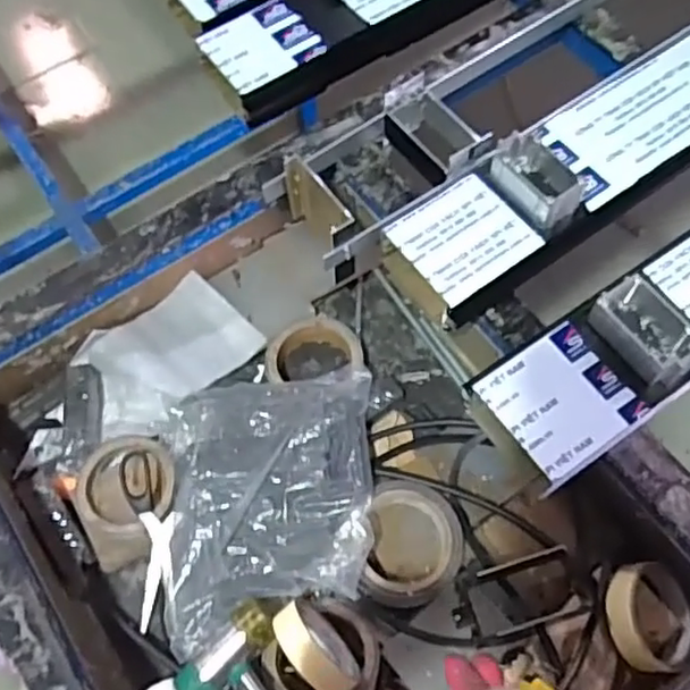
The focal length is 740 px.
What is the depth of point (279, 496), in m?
0.646
